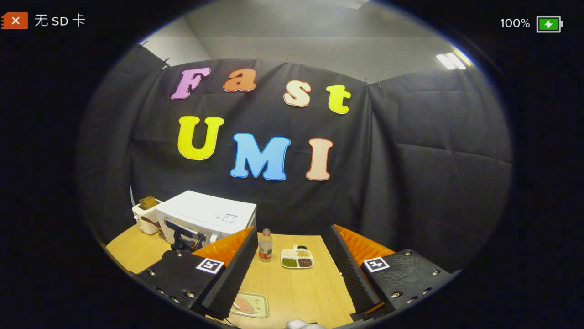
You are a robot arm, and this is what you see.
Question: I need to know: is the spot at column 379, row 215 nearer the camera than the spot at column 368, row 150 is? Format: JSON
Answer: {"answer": true}

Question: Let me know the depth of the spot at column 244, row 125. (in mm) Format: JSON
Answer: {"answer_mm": 825}

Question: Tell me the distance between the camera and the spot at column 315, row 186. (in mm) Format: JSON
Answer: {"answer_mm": 938}

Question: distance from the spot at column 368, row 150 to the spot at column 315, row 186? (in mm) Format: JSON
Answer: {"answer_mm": 459}

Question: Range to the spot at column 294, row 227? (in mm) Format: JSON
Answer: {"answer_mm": 936}

